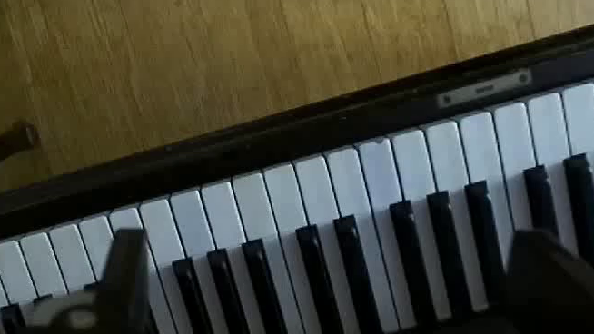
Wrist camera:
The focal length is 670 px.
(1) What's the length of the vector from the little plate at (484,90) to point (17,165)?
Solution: about 92.9 cm
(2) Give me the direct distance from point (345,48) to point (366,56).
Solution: about 3.9 cm
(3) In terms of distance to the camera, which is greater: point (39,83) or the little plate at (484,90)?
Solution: point (39,83)
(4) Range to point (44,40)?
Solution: about 114.0 cm
